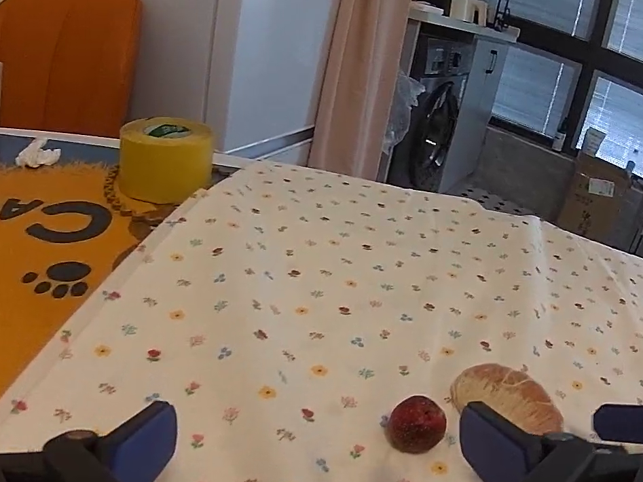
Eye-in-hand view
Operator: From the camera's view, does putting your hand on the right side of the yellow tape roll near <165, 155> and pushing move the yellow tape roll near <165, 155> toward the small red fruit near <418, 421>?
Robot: No
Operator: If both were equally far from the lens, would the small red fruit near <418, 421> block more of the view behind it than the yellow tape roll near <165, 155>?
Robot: No
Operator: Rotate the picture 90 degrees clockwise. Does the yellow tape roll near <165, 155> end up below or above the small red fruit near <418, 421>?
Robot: Above
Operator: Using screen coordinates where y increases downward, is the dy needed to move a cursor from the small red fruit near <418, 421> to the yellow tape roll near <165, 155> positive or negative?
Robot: Negative
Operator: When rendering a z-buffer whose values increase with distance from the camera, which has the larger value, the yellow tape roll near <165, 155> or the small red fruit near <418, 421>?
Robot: The yellow tape roll
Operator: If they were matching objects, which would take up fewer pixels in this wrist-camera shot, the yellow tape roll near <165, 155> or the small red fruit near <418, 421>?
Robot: The yellow tape roll
